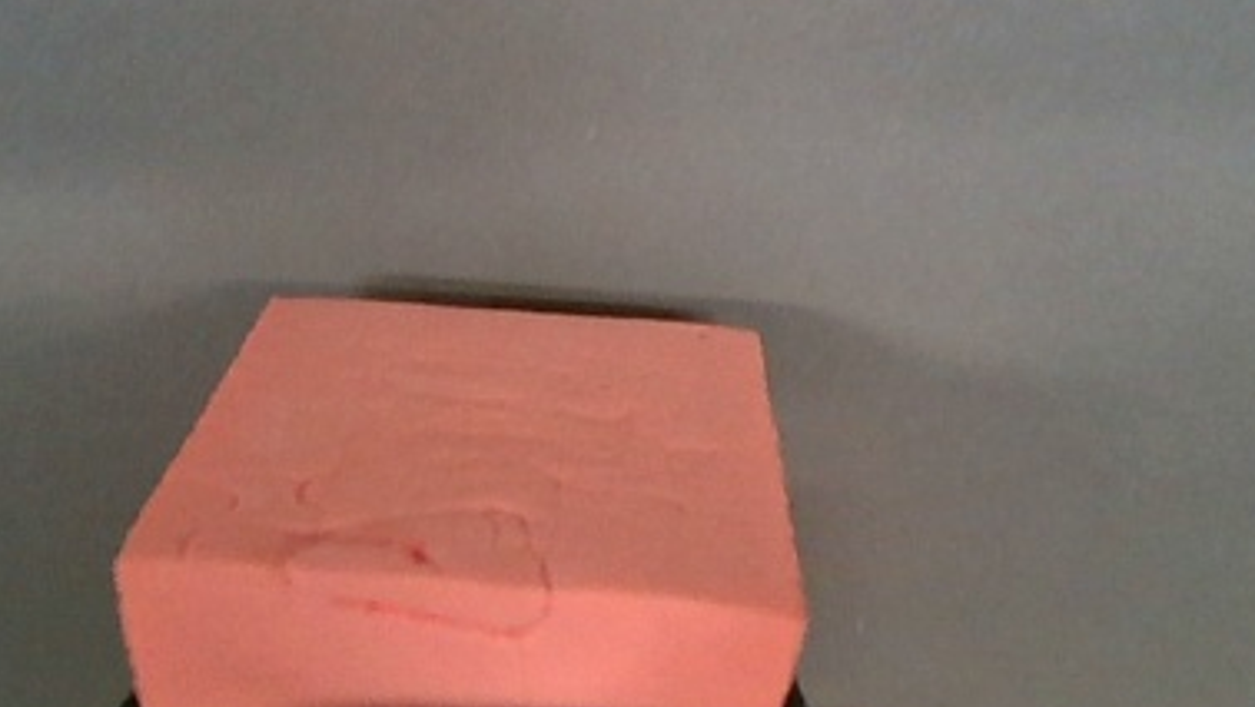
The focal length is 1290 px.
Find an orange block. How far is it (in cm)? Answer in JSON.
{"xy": [459, 579], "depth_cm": 11.6}
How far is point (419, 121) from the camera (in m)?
0.17
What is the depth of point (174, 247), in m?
0.17
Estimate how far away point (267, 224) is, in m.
0.17
